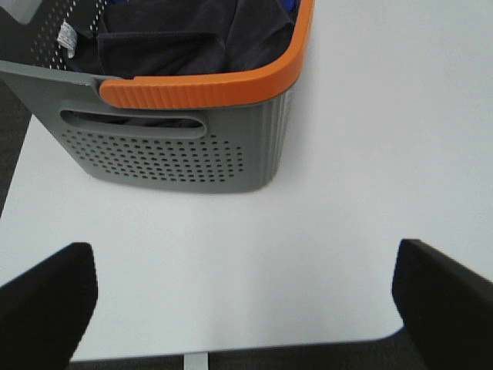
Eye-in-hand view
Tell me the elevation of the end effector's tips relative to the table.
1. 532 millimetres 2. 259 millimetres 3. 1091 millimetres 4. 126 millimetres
2
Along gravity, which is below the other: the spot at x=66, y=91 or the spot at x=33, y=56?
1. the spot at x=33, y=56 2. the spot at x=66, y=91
1
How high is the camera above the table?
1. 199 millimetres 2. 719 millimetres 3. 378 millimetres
3
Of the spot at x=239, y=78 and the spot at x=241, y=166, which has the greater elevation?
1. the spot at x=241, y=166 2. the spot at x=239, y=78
2
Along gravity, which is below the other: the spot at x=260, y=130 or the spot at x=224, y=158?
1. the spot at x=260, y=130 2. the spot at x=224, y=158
2
